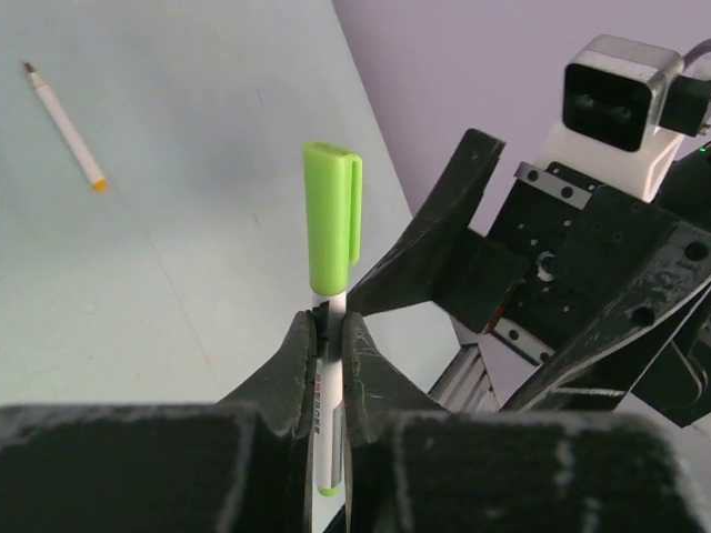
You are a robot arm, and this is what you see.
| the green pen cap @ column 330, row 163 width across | 15 millimeters. |
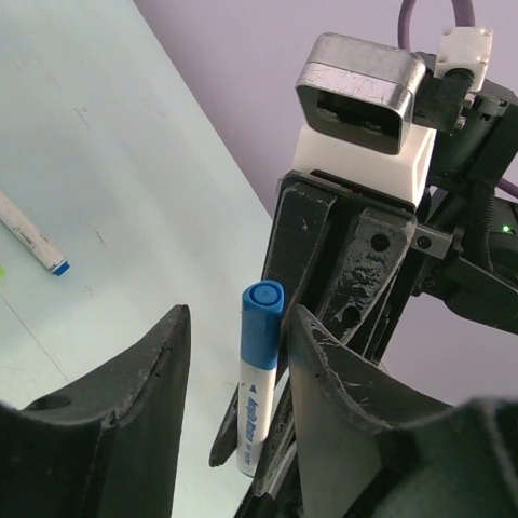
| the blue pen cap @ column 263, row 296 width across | 11 millimeters. |
